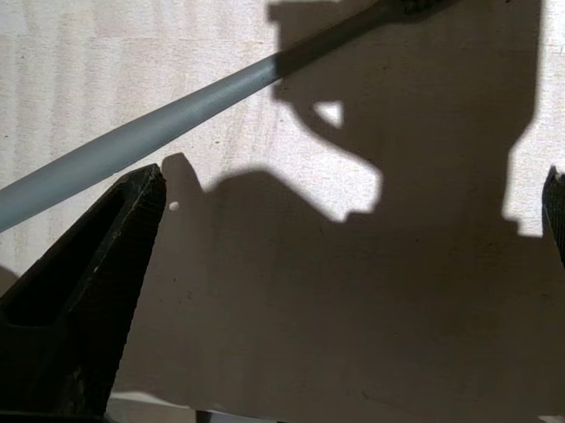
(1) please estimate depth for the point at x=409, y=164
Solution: 12.8 centimeters
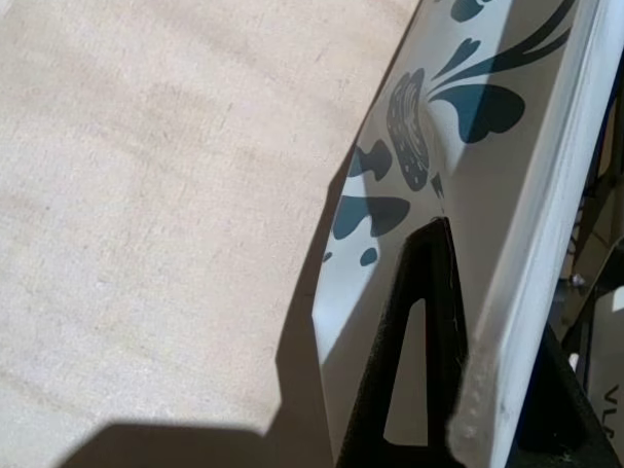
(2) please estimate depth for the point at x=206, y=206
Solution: 18.7 centimeters
